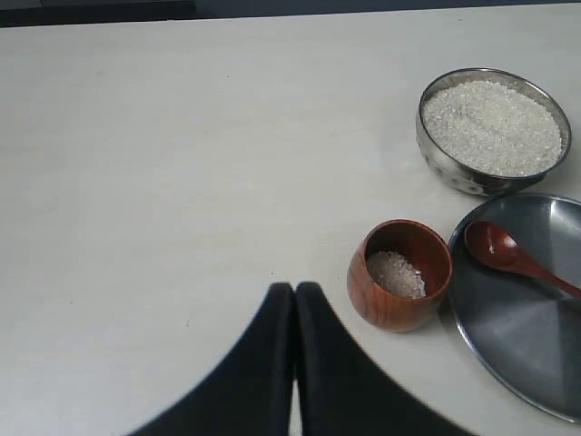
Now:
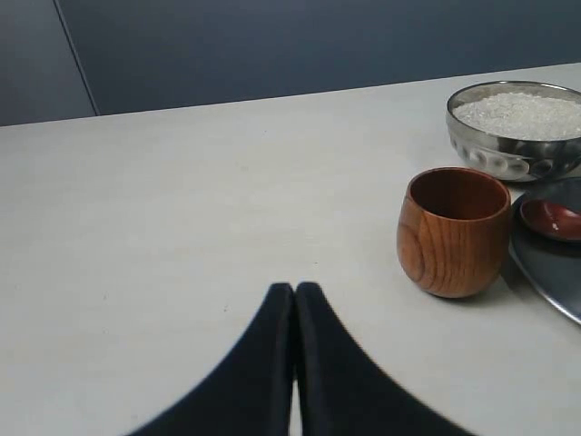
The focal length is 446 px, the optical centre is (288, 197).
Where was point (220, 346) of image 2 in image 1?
[183, 367]
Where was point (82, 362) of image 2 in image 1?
[59, 379]
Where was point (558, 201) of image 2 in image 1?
[503, 223]
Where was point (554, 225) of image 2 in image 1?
[490, 248]
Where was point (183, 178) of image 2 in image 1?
[140, 145]
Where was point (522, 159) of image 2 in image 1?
[477, 185]
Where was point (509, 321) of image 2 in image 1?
[431, 352]
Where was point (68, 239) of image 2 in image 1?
[25, 225]
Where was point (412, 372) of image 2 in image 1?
hidden
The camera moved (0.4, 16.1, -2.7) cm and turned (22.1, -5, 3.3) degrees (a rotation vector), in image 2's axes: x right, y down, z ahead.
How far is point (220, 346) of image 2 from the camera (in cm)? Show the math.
In image 1: (183, 367)
Lens distortion: small
Corrected for the turn = (183, 367) rotated by (-22.1, 5, -3.3) degrees = (219, 613)
Shift in y = 613 - 346 = 267 px
Pixels from centre = 613 - 197 = 416 px
Depth = (focal length * move down - pixels from centre * move ahead) / shift = (446 * 16.1 - 416 * (-2.7)) / 267 = (7180.6 - (-1123.2)) / 267 = 8303.8 / 267 = 31.1 cm
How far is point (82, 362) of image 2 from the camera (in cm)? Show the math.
In image 1: (59, 379)
Lens distortion: small
Corrected for the turn = (59, 379) rotated by (-22.1, 5, -3.3) degrees = (68, 633)
Shift in y = 633 - 362 = 271 px
Pixels from centre = 633 - 197 = 436 px
Depth = (focal length * move down - pixels from centre * move ahead) / shift = (446 * 16.1 - 436 * (-2.7)) / 271 = (7180.6 - (-1177.2)) / 271 = 8357.8 / 271 = 30.8 cm
